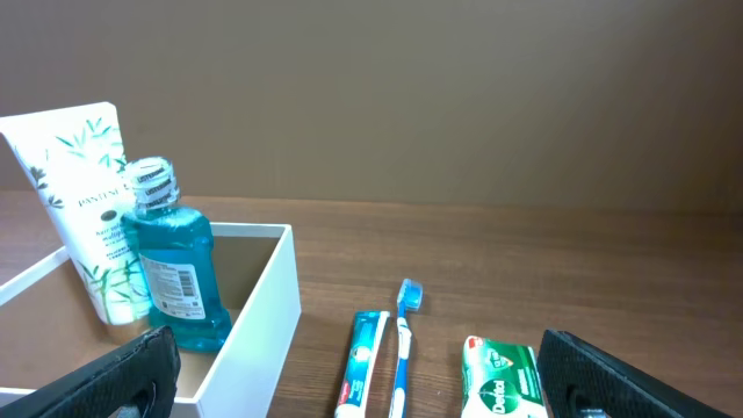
[request] Test item: indicate whether the white Pantene tube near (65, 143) is located left or right of the gripper.
[reply] Left.
[request] Test item: indicate whether the blue Listerine mouthwash bottle is located left or right of the gripper.
[reply] Left.
[request] Distance from the jaw tips to the blue Listerine mouthwash bottle along the approach axis, in centimetres?
[reply] 17.8 centimetres.
[request] If the gripper moves 34 centimetres in the direction it points, is it still short of the white Pantene tube, or not?
[reply] Nope.
